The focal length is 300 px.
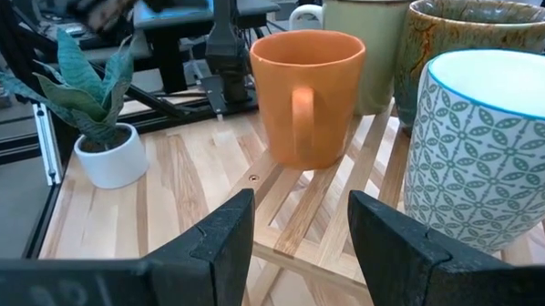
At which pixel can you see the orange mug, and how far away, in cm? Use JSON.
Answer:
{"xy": [307, 96], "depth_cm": 19.5}

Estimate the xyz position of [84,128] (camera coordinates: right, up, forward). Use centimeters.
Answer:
(-31.6, 4.1, 49.5)

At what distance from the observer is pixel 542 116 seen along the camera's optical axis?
118 millimetres

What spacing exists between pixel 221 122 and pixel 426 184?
58.3 centimetres

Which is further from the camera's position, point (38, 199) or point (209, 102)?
point (209, 102)

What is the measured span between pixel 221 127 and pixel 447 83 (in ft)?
1.906

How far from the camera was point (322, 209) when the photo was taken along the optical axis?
0.231 m

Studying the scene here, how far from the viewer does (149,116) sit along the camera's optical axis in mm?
708

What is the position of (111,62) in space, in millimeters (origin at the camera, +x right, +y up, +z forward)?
(-275, 155, 503)

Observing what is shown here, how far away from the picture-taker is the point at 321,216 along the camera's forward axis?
0.737 ft

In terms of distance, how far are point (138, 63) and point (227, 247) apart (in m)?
1.137

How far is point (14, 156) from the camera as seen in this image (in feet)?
2.071

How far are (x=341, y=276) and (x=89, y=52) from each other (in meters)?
1.247

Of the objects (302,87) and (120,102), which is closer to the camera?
(302,87)

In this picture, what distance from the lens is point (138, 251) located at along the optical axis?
42.3 centimetres

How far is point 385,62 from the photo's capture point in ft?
0.923

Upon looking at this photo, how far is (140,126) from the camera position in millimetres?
675

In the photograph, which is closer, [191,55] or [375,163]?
[375,163]
